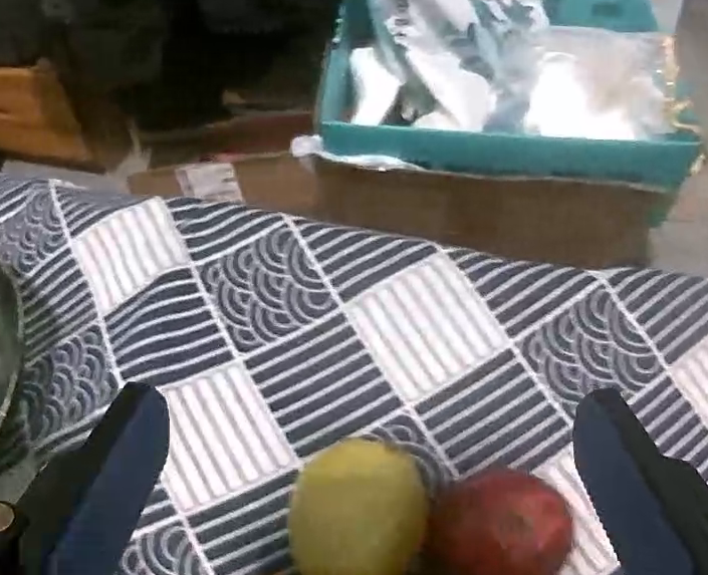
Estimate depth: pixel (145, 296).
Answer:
It's about 38.3 cm away.
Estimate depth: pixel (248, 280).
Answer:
It's about 40.3 cm away.
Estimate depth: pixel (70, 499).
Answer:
It's about 8.1 cm away.
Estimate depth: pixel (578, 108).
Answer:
It's about 53.0 cm away.
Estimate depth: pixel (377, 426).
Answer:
It's about 35.7 cm away.
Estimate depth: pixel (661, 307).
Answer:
It's about 36.5 cm away.
